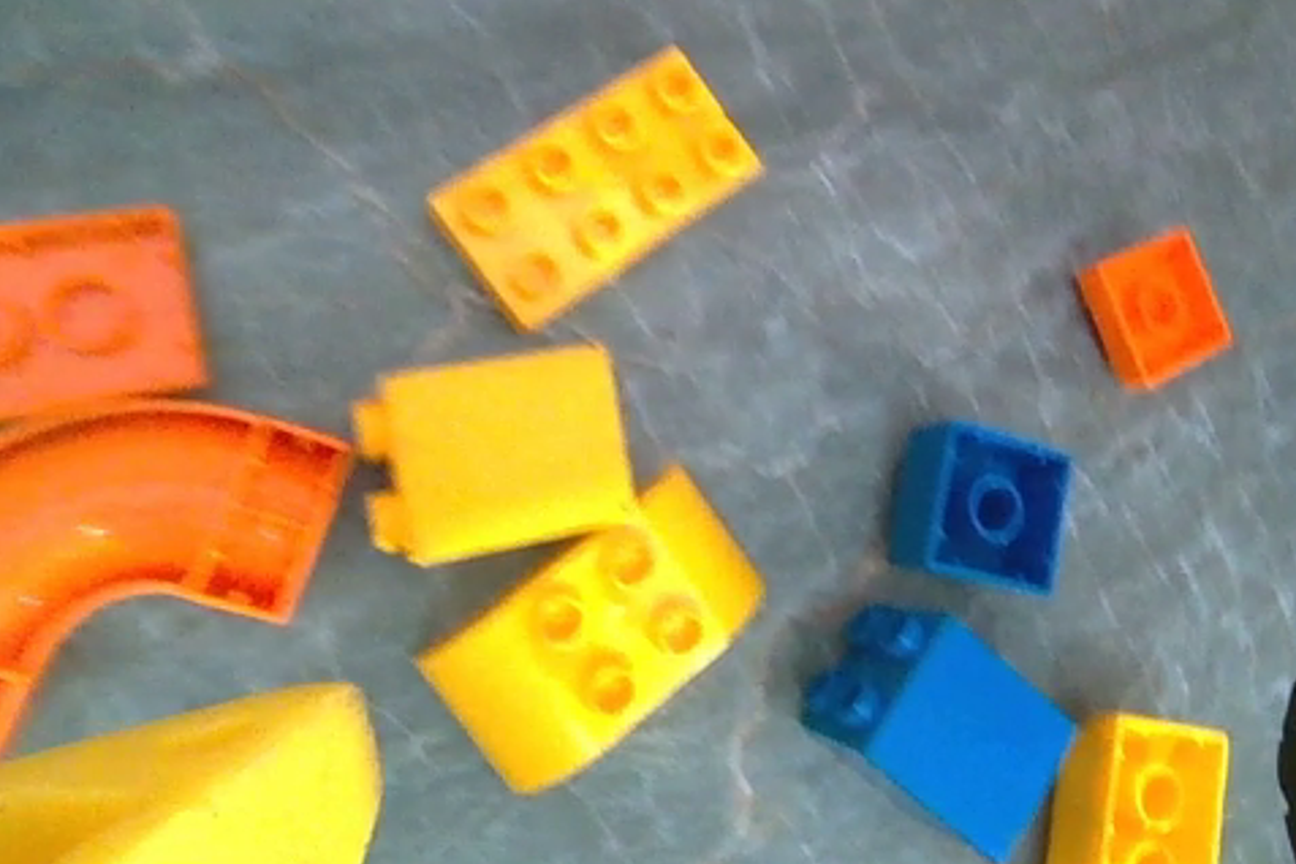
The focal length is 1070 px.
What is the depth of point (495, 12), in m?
0.227
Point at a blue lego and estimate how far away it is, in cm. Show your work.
Pixel: (919, 699)
Opposite edges: (849, 650), (1048, 793)
Size in pixels = sqrt((1048 - 849)**2 + (793 - 650)**2) = 245 px
True size ~ 4.8 cm
Distance from the camera = focal length * true size / size in pixels = 1070 * 4.8 / 245 = 21.0 cm
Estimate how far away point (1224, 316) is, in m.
0.292
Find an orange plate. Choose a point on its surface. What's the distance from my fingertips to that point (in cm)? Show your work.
Where the fingertips would meet: at (820, 732), depth ~ 9.4 cm
Orange plate: at (69, 305), depth ~ 17.9 cm
Ahead = object depth - fingertip depth = 17.9 - 9.4 = 8.5 cm
Right of the fingertips ~ -12.6 cm
Down from the fingertips ~ -4.0 cm
Distance = sqrt(ahead**2 + right**2 + down**2) = sqrt(8.5**2 + (-12.6)**2 + (-4.0)**2) = 15.7 cm
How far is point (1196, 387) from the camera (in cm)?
28.5
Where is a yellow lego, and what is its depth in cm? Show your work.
Pixel: (637, 607)
Opposite edges: (472, 734), (731, 541)
Size in pixels = sqrt((731 - 472)**2 + (734 - 541)**2) = 323 px
True size ~ 6.0 cm
Distance from the camera = focal length * true size / size in pixels = 1070 * 6.0 / 323 = 19.9 cm
